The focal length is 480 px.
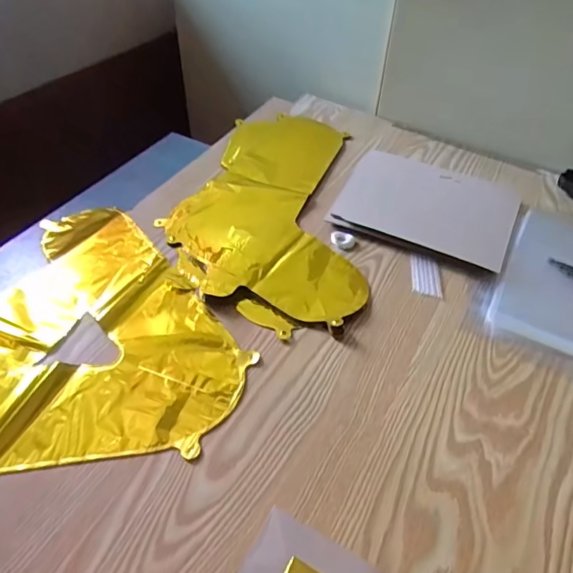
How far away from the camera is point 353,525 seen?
37.7 centimetres

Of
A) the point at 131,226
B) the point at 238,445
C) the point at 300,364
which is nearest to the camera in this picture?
the point at 238,445

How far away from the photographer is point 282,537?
365 mm

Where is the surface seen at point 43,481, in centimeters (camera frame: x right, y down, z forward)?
(-19.7, 15.8, 39.2)

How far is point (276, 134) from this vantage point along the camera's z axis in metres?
0.77

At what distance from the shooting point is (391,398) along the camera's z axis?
45.6 cm

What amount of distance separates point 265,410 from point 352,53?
37.99 inches

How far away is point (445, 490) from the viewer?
39.7 cm

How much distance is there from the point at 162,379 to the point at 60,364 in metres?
0.10

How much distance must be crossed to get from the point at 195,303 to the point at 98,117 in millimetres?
754

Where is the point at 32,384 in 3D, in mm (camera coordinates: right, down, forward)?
(-233, 90, 442)

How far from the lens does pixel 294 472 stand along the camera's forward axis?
40.5 centimetres

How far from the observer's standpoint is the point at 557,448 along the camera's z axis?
0.43m

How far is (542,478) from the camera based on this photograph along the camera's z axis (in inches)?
16.04

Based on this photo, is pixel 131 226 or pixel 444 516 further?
pixel 131 226

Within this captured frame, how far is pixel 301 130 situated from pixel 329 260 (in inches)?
12.00

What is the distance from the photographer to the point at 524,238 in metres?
0.61

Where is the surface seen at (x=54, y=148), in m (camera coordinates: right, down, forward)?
(-0.491, -0.291, 1.019)

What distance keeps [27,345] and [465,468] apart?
43.1 cm

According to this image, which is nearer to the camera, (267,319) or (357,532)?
(357,532)

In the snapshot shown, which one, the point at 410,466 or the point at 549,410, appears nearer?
the point at 410,466

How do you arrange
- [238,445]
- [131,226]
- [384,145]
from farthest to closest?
1. [384,145]
2. [131,226]
3. [238,445]

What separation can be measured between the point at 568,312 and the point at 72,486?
52.6cm
